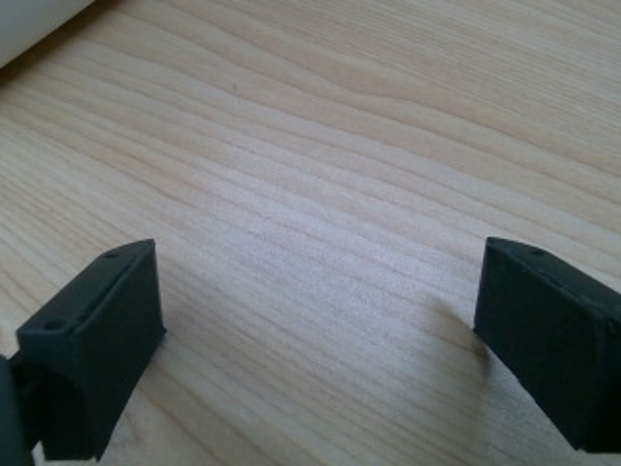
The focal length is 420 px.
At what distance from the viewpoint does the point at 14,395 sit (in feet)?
0.15

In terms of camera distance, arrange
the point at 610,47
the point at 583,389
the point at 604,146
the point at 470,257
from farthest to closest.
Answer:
the point at 610,47 → the point at 604,146 → the point at 470,257 → the point at 583,389

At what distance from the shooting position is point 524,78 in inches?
6.28

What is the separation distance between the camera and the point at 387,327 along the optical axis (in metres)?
0.11

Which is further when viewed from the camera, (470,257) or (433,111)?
(433,111)

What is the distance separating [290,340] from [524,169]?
93 millimetres

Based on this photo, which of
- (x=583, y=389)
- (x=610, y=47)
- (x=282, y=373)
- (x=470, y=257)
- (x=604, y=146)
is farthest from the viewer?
(x=610, y=47)

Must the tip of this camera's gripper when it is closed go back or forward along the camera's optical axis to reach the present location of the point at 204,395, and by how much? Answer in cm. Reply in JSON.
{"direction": "back", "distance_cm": 1.8}

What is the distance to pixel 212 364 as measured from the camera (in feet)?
0.32

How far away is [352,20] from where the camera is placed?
0.17 m

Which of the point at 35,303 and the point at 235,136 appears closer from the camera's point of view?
the point at 35,303

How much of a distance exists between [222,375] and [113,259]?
0.128ft

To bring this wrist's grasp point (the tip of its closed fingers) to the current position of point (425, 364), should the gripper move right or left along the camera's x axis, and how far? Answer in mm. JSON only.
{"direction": "right", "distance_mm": 26}

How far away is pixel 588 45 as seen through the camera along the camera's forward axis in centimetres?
17.3

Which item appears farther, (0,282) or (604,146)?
(604,146)

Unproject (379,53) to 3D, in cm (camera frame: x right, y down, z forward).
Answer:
(2.6, -6.8, 16.0)

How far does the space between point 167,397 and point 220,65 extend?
113 mm

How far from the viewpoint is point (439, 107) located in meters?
0.15

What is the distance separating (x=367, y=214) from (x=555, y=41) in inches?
4.67

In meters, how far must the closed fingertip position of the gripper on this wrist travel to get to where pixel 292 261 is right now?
0.007

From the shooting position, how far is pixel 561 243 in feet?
0.41

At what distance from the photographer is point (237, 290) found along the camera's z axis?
4.24 inches

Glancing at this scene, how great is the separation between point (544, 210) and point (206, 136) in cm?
10.5

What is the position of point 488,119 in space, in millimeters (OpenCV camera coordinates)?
(60, -39, 147)

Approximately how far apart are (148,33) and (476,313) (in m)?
0.15

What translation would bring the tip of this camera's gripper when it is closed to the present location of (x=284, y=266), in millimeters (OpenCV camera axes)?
(-9, 3, 0)

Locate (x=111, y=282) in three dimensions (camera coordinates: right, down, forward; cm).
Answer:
(-3.3, 0.8, 6.7)
